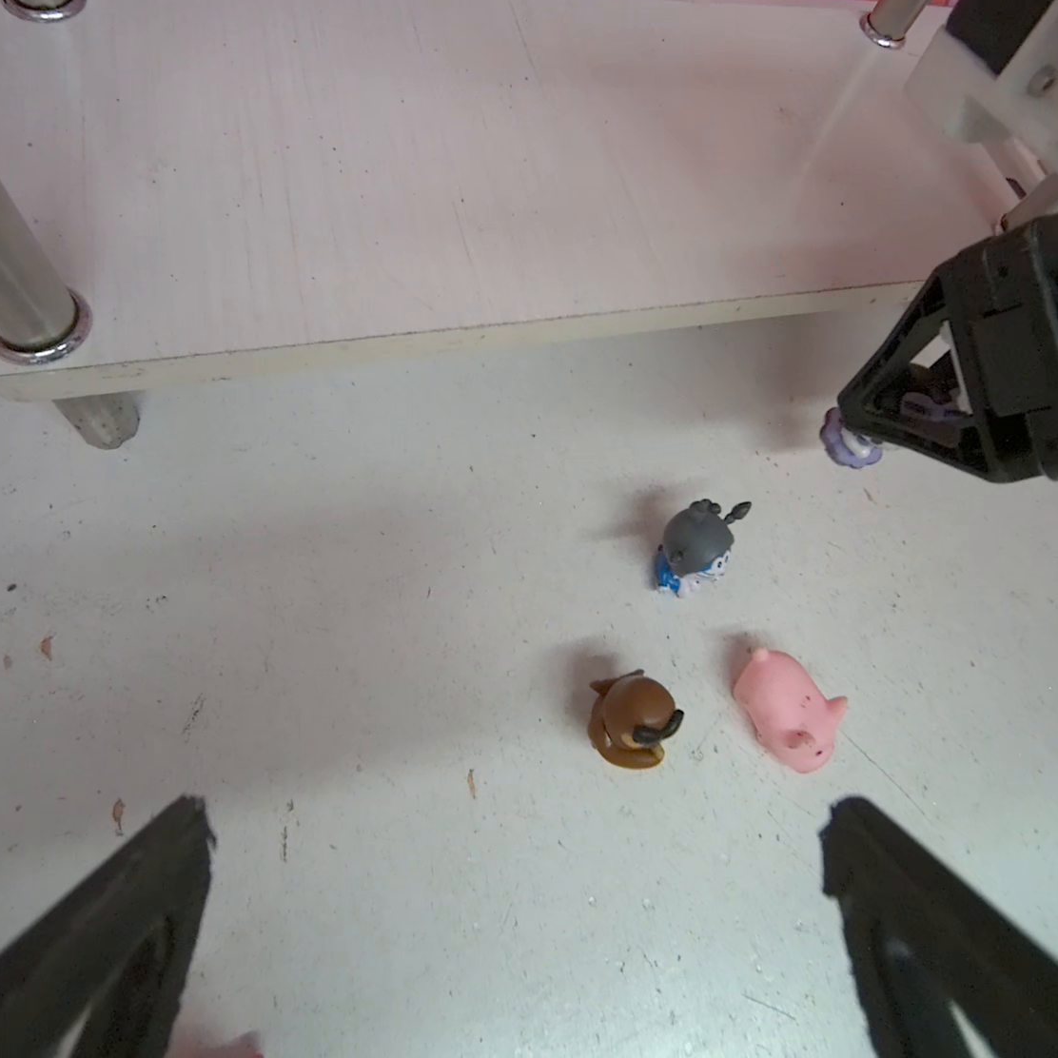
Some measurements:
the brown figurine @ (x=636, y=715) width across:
0.033 m
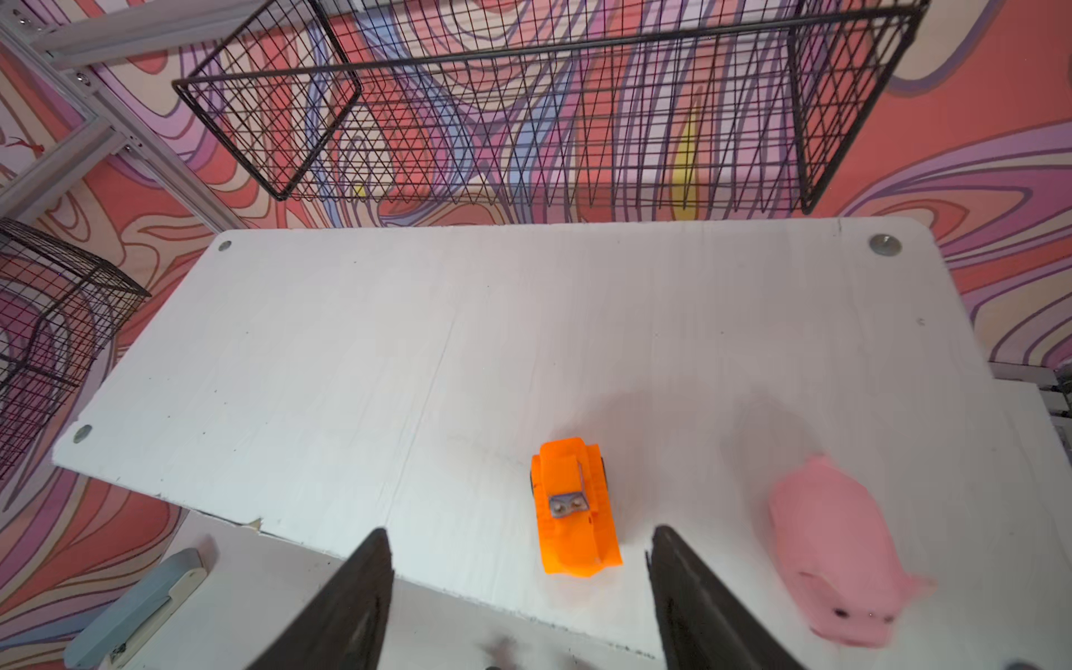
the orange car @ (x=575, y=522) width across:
0.028 m
